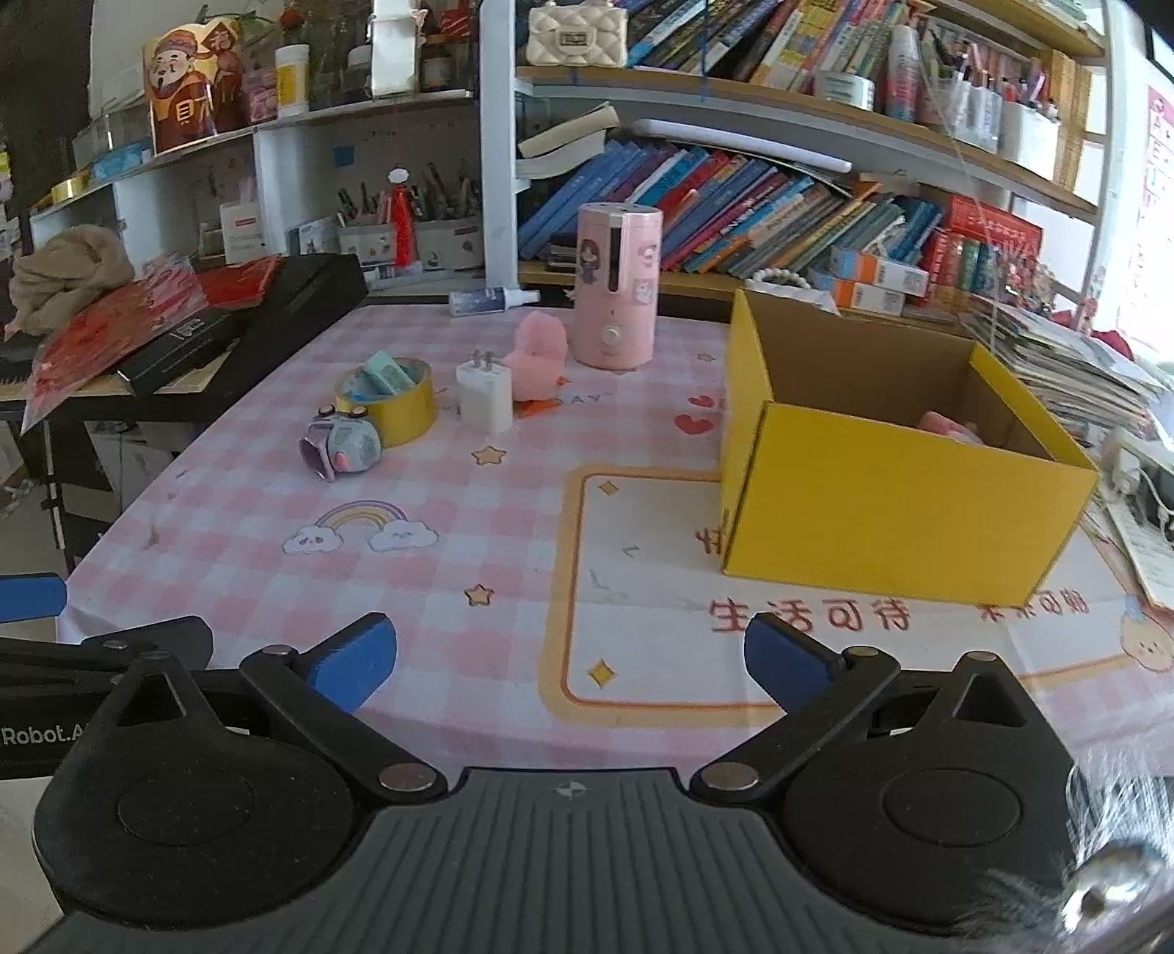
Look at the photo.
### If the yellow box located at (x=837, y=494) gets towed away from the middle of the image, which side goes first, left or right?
right

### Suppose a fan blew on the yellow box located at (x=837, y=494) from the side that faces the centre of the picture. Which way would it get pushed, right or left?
right

